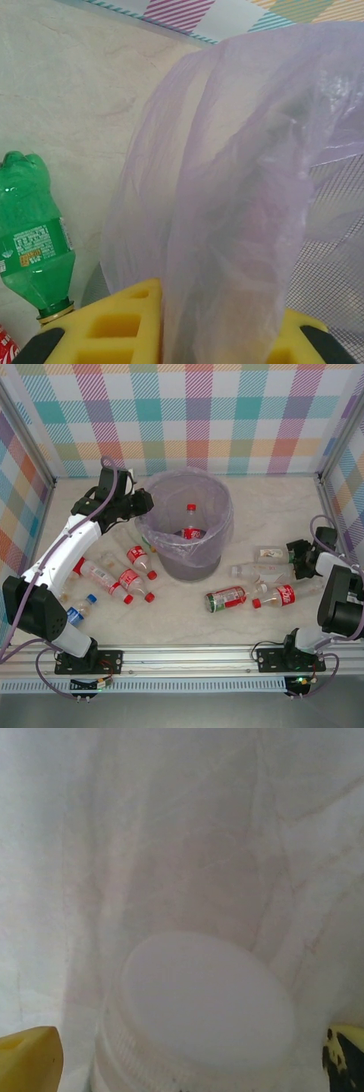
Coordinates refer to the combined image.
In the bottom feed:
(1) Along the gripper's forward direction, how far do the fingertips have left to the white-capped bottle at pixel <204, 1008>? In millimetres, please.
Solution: about 10 millimetres
